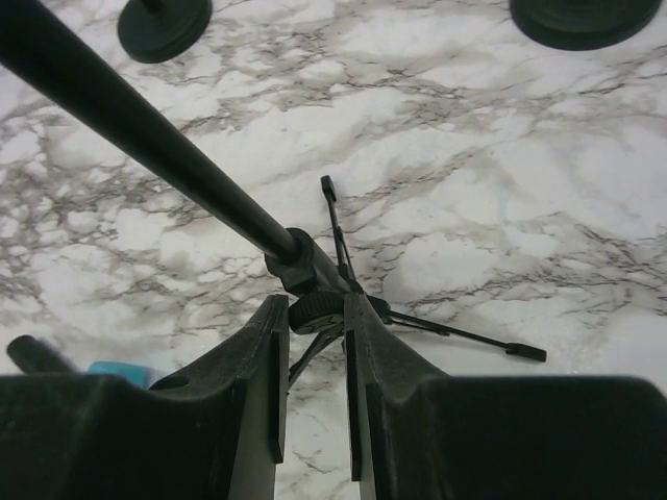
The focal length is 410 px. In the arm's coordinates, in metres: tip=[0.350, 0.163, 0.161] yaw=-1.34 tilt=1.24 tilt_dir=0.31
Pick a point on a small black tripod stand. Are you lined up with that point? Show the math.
Small black tripod stand: pixel (316, 311)
Spot straight below the gripper: (319, 306)
Error right in the image ≈ 0.000 m
Error up in the image ≈ -0.004 m
Image right, in the arm's axes = (cos(yaw), sin(yaw)) = (cos(-1.34), sin(-1.34)) = (0.229, -0.973)
Image up, in the arm's axes = (-sin(yaw), cos(yaw)) = (0.973, 0.229)
Move = error right × image right + error up × image up = 0.000 × (0.229, -0.973) + (-0.004) × (0.973, 0.229) = (-0.004, -0.001) m
New position = tip + move = (0.350, 0.163) + (-0.004, -0.001) = (0.346, 0.162) m
Distance to move = √((-0.004)² + (-0.001)²) = 0.004 m
Lined up (within 0.02 m)? 0.004 < 0.02, so yes
